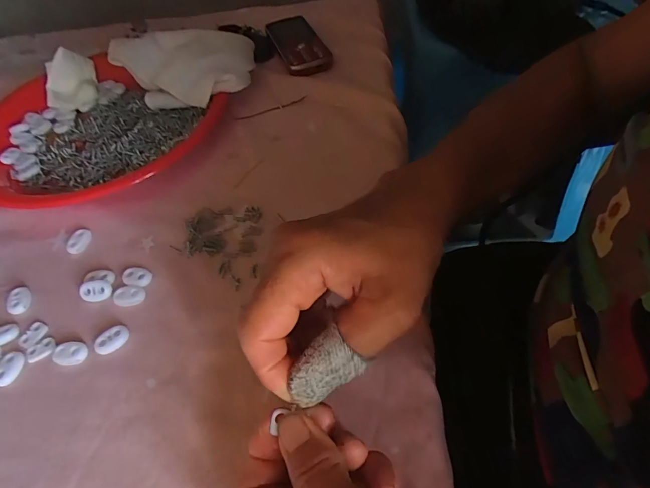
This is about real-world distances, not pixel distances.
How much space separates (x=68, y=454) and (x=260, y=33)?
0.485 meters

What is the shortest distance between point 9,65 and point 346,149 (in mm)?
510

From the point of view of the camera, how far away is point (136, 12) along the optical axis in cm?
101.6

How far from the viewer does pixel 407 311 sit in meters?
0.187

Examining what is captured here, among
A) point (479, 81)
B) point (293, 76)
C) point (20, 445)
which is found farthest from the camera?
point (479, 81)

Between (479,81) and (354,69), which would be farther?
(479,81)

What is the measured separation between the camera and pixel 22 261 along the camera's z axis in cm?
32.2

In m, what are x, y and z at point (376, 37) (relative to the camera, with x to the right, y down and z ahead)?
(0.063, -0.251, 0.492)

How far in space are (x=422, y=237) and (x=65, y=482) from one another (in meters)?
0.235

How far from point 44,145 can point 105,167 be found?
0.290 ft

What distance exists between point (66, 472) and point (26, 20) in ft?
2.935

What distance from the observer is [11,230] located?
0.346m

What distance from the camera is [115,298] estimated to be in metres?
0.291

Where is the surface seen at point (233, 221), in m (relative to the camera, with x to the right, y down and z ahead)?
(-0.075, -0.018, 0.331)

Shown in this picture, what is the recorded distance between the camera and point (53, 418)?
246 mm

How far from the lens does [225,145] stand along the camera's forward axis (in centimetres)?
38.0

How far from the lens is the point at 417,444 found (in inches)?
8.48

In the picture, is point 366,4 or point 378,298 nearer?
point 378,298

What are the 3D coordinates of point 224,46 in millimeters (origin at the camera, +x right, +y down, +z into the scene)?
(-102, -200, 409)

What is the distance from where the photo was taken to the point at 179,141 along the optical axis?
0.371 meters

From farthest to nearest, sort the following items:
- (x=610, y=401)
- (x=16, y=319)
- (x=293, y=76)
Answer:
(x=293, y=76) → (x=16, y=319) → (x=610, y=401)

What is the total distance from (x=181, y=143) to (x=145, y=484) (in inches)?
10.62

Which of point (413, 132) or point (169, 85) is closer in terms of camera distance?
point (169, 85)
